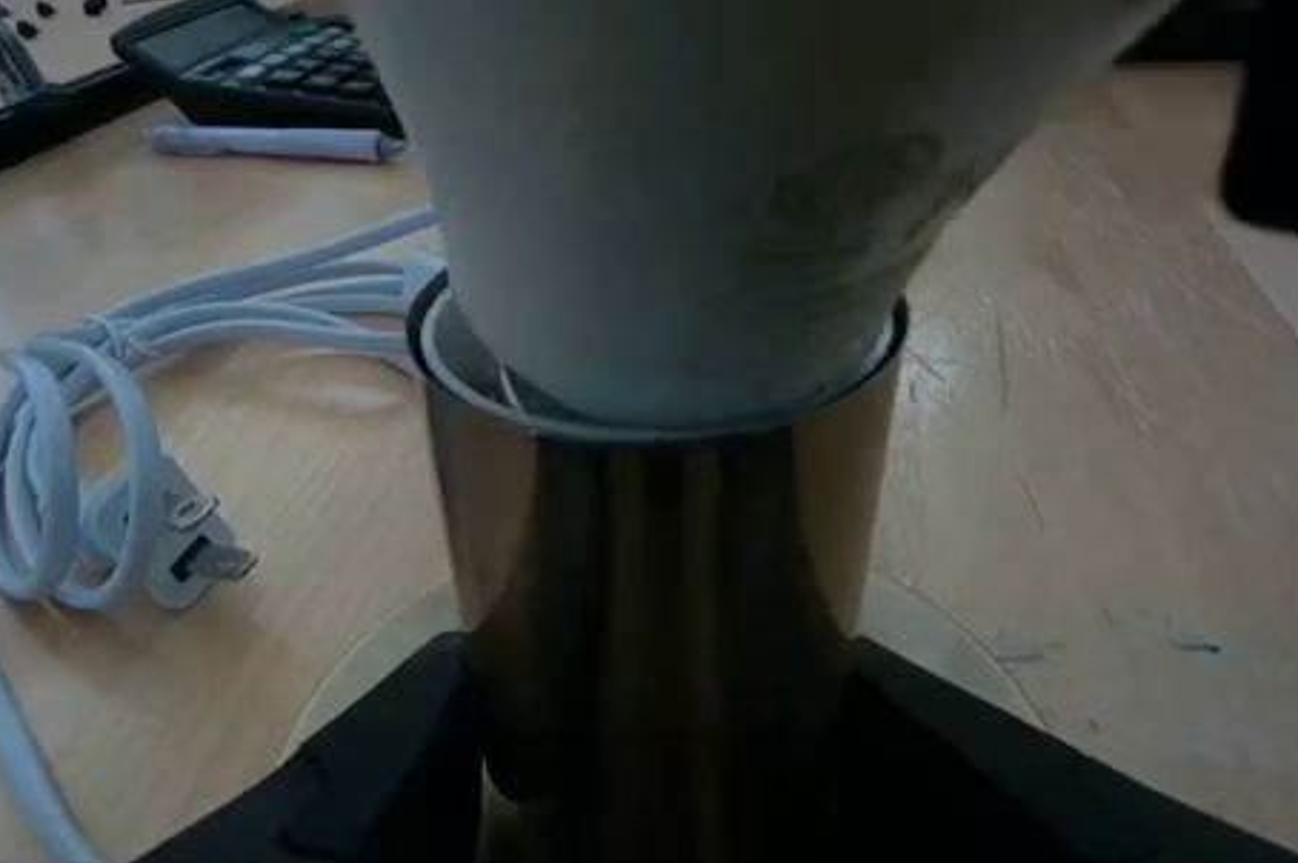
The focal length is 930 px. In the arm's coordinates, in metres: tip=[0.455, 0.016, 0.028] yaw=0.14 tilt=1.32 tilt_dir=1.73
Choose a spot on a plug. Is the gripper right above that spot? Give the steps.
Plug: at (198, 558)
Where the gripper would land: (654, 832)
Offset right in the image ≈ -0.077 m
Offset up in the image ≈ 0.050 m
Image right, in the arm's axes = (cos(yaw), sin(yaw)) = (cos(0.14), sin(0.14)) = (0.990, 0.140)
Image up, in the arm's axes = (-sin(yaw), cos(yaw)) = (-0.140, 0.990)
Move = offset right × image right + offset up × image up = -0.077 × (0.990, 0.140) + 0.050 × (-0.140, 0.990) = (-0.083, 0.039) m
Target = tip + move = (0.455, 0.016) + (-0.083, 0.039) = (0.372, 0.055) m
Distance to move = √((-0.083)² + 0.039²) = 0.092 m
Lined up (within 0.02 m)? 0.092 ≥ 0.02, so no
